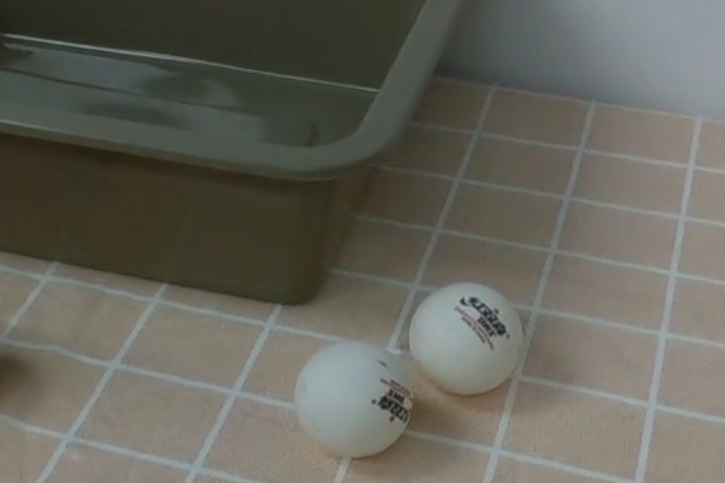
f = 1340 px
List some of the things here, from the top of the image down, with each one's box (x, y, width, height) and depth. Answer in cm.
white ball: [409, 283, 113, 113]; 46.5 cm
white ball: [294, 342, 120, 116]; 44.3 cm

